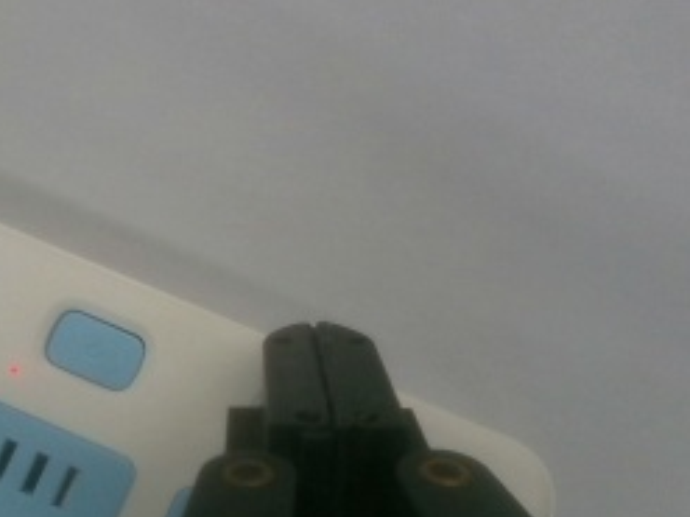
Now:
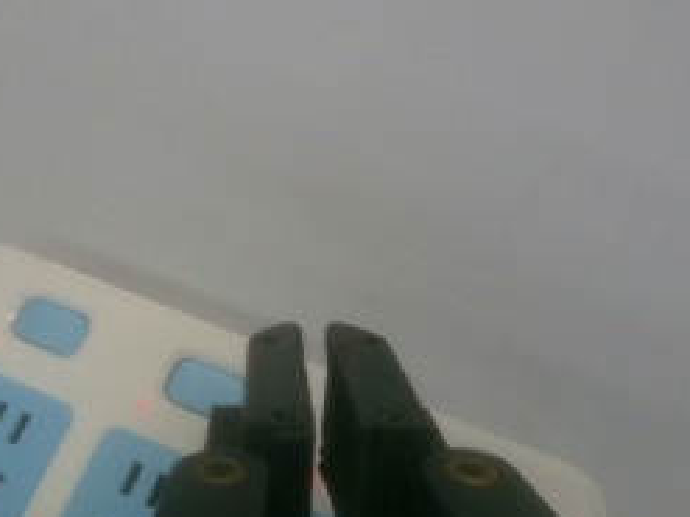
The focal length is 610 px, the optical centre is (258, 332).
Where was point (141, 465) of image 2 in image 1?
[15, 443]
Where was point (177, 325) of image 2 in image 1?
[61, 268]
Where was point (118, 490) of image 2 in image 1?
out of view
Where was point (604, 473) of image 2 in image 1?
[554, 437]
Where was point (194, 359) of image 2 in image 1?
[82, 311]
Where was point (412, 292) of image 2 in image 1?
[356, 223]
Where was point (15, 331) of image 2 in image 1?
out of view
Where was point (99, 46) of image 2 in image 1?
out of view
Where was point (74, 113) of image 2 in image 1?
out of view
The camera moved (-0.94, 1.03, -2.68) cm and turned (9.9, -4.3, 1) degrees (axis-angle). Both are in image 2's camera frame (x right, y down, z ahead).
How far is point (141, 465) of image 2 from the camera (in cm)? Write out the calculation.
Same point in image 1: (15, 443)
Lens distortion: small
Without the rotation = (15, 443) rotated by (-9.9, 4.3, -1) degrees = (59, 556)
Shift in y = 556 - 465 = 91 px
Pixels from centre = 556 - 332 = 224 px
Depth = (focal length · move down - pixels from centre · move ahead) / shift = (610 · 1.03 - 224 · (-2.68)) / 91 = (628.3 - (-600.32)) / 91 = 1228.62 / 91 = 13.5 cm
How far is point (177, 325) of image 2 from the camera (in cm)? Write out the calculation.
Same point in image 1: (61, 268)
Lens distortion: small
Without the rotation = (61, 268) rotated by (-9.9, 4.3, -1) degrees = (111, 377)
Shift in x = 111 - 177 = -66 px
Pixels from centre = 111 - 258 = -147 px
Depth = (focal length · move right - pixels from centre · move ahead) / shift = (610 · (-0.94) - (-147) · (-2.68)) / (-66) = (-573.4 - 393.96) / (-66) = -967.36 / (-66) = 14.7 cm
